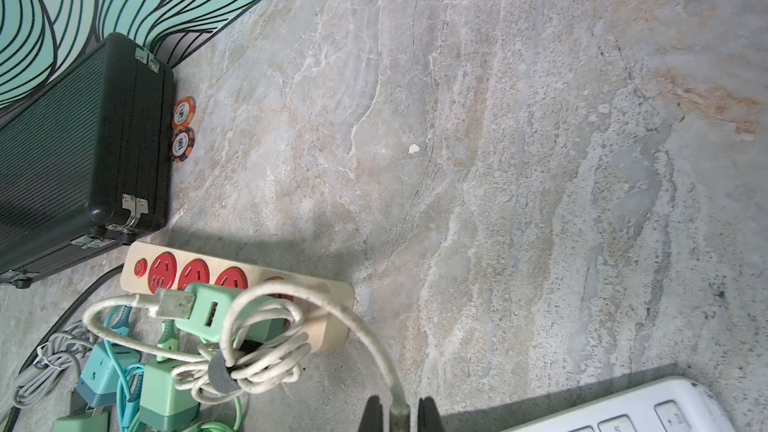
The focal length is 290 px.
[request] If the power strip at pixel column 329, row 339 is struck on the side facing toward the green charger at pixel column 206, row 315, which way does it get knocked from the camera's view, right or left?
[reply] Right.
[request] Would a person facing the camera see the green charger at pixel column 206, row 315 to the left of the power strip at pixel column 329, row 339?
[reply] No.
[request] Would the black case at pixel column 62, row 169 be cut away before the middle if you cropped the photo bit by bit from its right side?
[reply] No.
